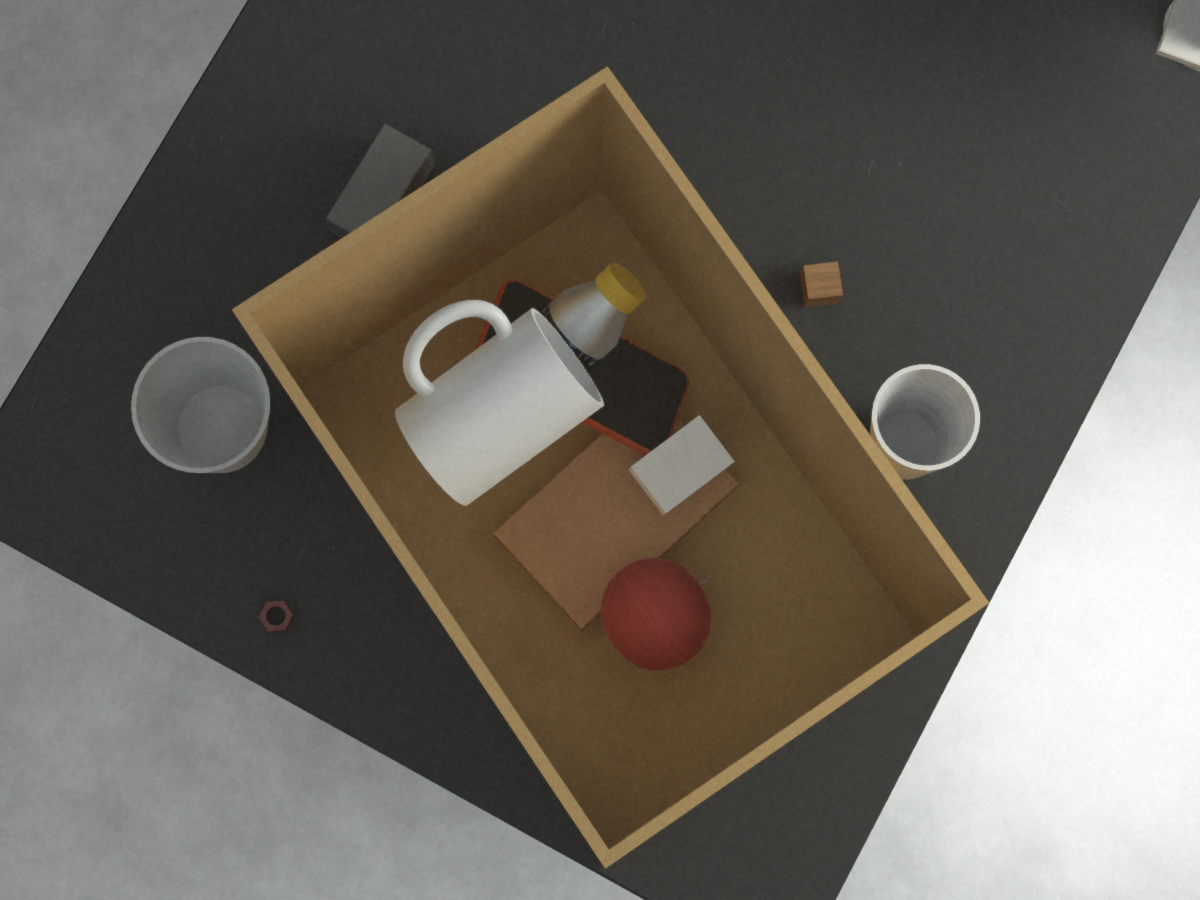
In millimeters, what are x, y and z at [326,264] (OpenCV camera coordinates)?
(-157, -107, 1291)

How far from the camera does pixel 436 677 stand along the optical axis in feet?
4.81

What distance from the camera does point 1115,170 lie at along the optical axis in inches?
60.20

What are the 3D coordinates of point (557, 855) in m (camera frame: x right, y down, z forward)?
(-0.041, 0.391, 2.163)

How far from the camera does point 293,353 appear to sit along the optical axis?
1.41 meters

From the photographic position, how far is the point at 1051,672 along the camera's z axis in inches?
86.45

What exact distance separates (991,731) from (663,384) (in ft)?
2.79

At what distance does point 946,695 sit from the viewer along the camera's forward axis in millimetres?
2191

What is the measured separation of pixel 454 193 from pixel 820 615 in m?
0.38

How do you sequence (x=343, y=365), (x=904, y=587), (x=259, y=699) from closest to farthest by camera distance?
1. (x=904, y=587)
2. (x=343, y=365)
3. (x=259, y=699)

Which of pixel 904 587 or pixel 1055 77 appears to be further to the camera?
pixel 1055 77

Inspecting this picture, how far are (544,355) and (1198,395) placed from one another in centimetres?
114.0

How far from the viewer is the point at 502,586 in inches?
58.04

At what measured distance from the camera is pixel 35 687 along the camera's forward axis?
218.8 cm

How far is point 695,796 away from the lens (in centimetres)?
123.7

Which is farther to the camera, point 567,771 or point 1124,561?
point 1124,561

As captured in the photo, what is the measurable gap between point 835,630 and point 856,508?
112 mm
